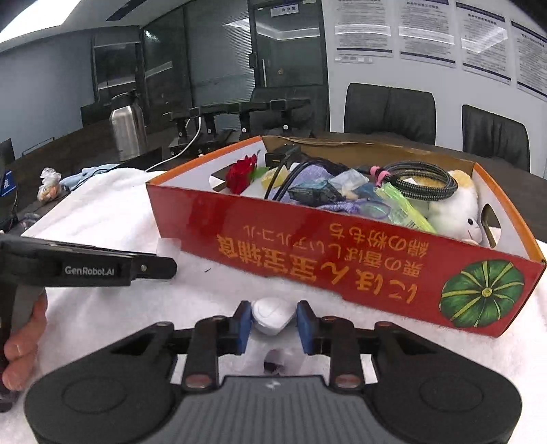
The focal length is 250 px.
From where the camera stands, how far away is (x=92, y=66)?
7.572ft

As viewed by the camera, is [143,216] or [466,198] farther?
[143,216]

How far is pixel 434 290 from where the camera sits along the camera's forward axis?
13.3cm

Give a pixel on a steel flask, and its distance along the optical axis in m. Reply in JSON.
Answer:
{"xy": [128, 128], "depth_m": 0.740}

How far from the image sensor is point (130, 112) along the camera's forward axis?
0.716 m

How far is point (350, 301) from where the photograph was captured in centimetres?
17.3

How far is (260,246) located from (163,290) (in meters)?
0.092

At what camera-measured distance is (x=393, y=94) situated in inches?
40.23

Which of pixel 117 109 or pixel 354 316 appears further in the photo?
pixel 117 109

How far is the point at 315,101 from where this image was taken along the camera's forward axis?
1.224m

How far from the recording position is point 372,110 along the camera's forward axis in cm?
108.2

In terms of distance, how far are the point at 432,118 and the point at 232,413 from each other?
1.381m

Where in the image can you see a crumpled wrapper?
[50, 188]

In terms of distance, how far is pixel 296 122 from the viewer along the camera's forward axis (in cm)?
129.3

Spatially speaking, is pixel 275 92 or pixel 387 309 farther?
pixel 275 92

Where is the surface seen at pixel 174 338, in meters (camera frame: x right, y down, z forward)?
(-0.037, 0.034, 0.084)

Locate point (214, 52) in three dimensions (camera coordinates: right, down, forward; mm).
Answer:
(-818, -2638, 2628)

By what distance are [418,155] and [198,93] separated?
376.6 centimetres

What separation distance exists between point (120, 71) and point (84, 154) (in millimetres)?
2836

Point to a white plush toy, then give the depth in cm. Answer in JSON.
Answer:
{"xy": [455, 208], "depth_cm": 19.6}
